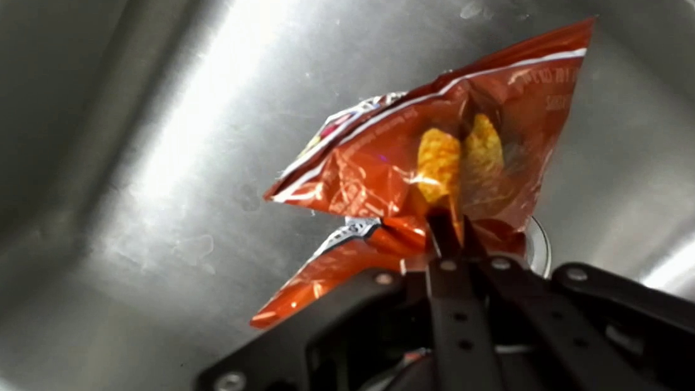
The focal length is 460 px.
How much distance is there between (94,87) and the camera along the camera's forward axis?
0.29 meters

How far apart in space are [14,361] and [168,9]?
0.23m

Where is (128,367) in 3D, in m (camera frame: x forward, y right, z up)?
(0.328, -0.152, -0.121)

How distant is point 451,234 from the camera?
0.466 feet

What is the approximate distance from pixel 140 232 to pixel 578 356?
342 mm

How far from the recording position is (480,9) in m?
0.27

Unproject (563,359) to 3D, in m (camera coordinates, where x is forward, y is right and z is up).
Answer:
(0.081, 0.039, -0.029)

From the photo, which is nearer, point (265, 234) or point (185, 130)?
point (185, 130)

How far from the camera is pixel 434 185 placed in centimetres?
14.8

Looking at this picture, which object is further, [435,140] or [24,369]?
[24,369]

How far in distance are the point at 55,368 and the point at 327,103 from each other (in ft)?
0.79

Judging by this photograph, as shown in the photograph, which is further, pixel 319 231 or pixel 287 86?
pixel 319 231

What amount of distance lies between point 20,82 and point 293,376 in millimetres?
220

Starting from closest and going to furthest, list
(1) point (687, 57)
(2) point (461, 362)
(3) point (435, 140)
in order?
(2) point (461, 362)
(3) point (435, 140)
(1) point (687, 57)

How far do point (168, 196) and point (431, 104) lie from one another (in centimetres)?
25.4

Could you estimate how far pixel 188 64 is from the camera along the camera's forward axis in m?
0.30

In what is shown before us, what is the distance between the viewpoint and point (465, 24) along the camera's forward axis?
27.5 centimetres

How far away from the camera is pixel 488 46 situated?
0.28 meters

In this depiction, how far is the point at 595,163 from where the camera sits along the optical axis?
302mm

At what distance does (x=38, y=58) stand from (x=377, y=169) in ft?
0.59

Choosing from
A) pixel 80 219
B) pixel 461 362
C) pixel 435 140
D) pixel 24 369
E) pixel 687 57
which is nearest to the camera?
pixel 461 362

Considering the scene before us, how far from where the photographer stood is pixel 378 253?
0.16 metres

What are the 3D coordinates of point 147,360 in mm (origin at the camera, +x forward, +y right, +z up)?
(342, -146, -120)
